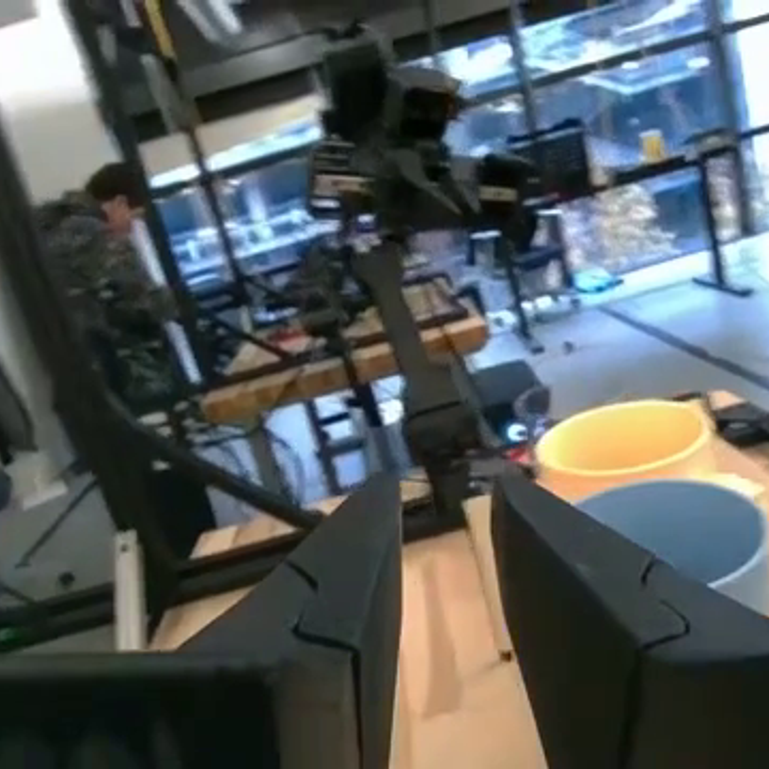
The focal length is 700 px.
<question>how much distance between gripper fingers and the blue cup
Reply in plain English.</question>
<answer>Looks like 7.6 inches.</answer>
